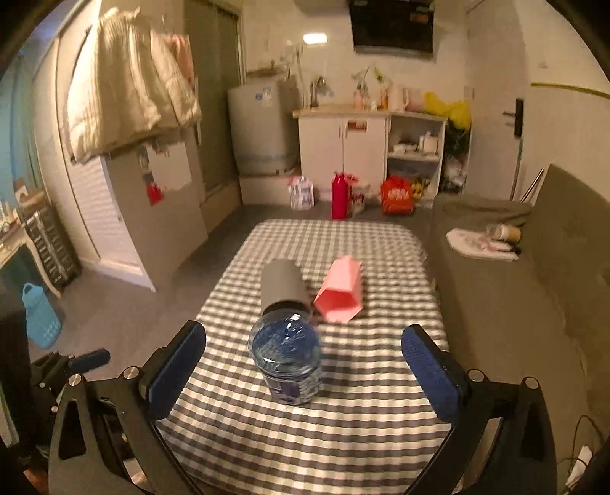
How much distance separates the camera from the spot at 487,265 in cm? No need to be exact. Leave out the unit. 70
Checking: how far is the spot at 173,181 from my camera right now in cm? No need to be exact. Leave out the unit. 121
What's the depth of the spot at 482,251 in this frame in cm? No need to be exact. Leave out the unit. 77
